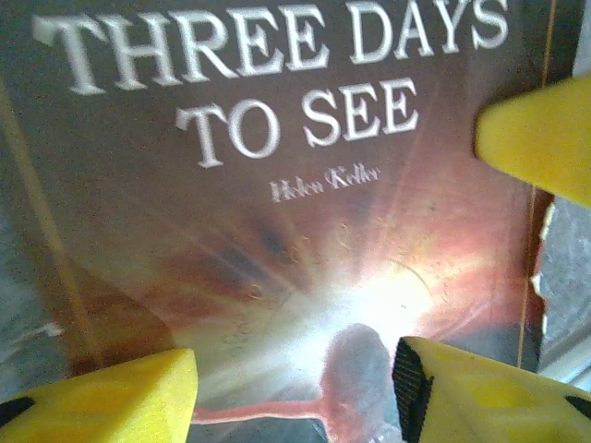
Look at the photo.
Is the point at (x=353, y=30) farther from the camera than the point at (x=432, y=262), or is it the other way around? The point at (x=432, y=262).
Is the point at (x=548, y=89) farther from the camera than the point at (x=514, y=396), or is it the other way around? The point at (x=548, y=89).
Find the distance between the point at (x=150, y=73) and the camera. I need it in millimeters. 78 mm.
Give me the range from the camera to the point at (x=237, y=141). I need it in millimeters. 88 mm.
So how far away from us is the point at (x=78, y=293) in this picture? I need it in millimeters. 86 mm.
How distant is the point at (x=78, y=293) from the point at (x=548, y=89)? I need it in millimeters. 128 mm.
